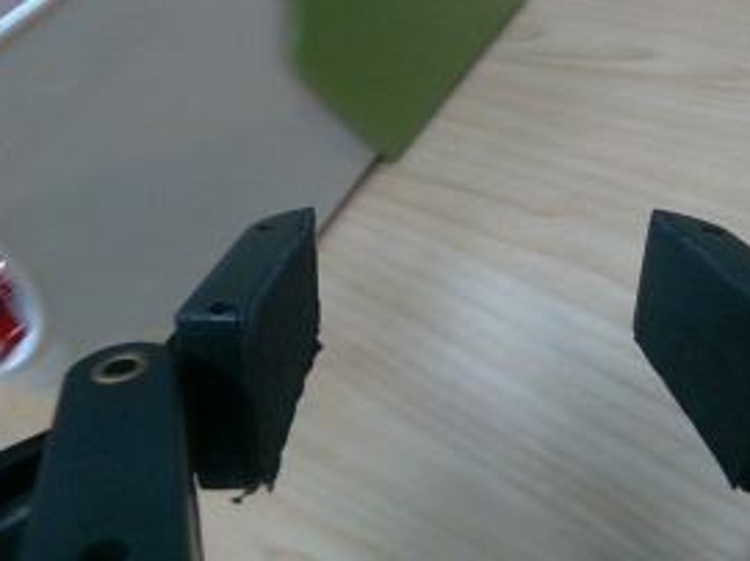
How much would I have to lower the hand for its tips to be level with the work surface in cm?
The drop is 6.7 centimetres.
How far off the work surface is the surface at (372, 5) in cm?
It's 6.3 centimetres up.
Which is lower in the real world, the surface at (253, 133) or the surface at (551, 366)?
The surface at (551, 366) is lower.
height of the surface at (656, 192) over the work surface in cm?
Its height is 0.0 centimetres.
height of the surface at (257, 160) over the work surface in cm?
Its height is 4.7 centimetres.
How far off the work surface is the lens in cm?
It's 15.9 centimetres up.
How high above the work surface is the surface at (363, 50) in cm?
It's 5.2 centimetres up.
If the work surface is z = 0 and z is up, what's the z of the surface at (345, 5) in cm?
Its height is 7.0 centimetres.
